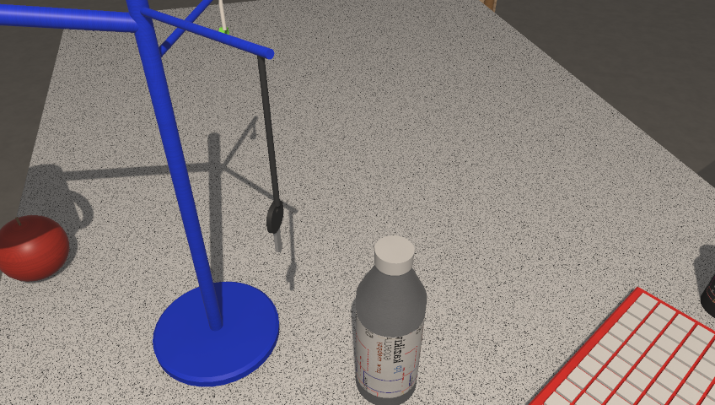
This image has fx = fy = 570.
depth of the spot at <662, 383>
51.5 centimetres

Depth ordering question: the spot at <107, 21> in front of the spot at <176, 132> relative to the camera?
yes

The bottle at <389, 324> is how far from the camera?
43.9 centimetres

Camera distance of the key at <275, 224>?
35.5 centimetres

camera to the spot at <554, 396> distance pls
50.5 centimetres

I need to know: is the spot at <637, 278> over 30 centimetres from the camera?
yes

